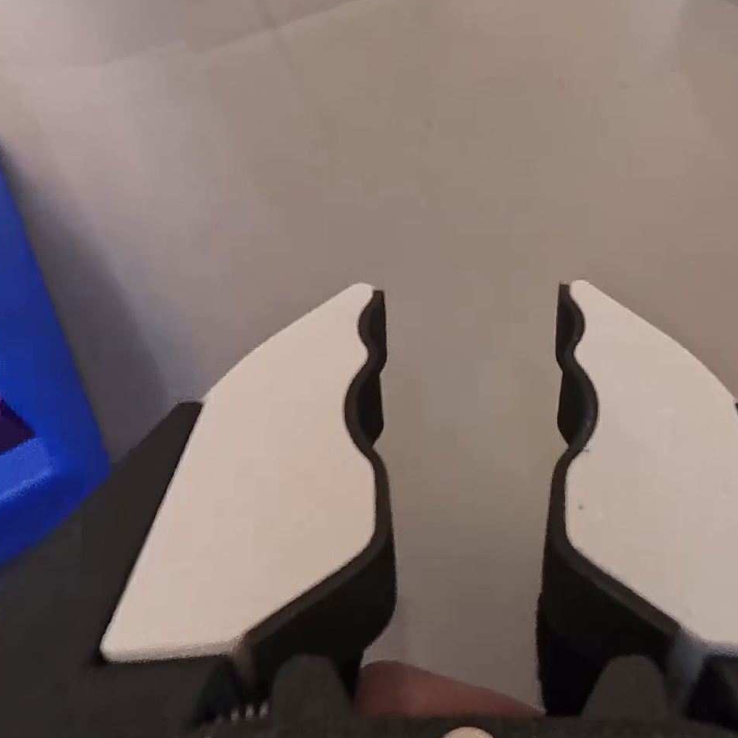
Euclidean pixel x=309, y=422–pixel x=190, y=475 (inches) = 0.7
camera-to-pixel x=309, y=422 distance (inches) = 3.6
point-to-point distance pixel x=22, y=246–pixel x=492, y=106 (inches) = 8.9
